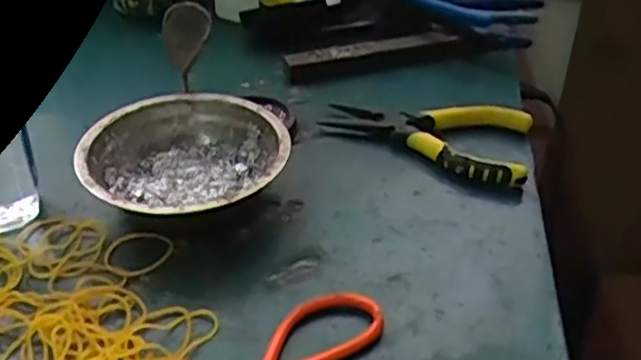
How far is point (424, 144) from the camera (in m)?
0.448
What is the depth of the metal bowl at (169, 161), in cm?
42.3
